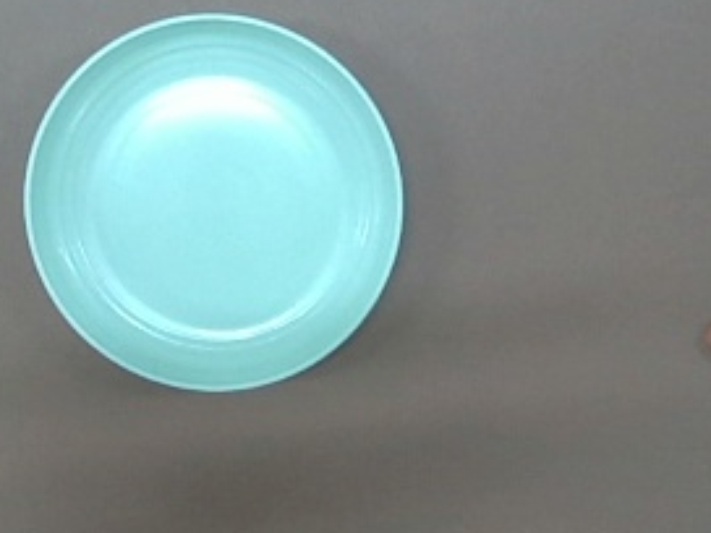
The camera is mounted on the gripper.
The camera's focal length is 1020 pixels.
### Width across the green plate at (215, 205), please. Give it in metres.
0.198 m.

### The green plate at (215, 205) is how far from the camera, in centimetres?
54.8 cm.

